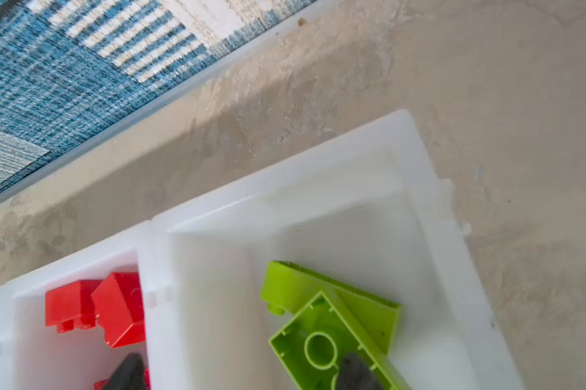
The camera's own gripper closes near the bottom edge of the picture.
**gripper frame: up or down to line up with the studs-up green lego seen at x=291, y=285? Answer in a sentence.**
It's down.

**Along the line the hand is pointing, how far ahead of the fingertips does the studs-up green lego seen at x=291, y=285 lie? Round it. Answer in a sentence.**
I'd say 7 cm.

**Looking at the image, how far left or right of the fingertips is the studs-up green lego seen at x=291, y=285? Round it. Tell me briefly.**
From here, 3 cm right.

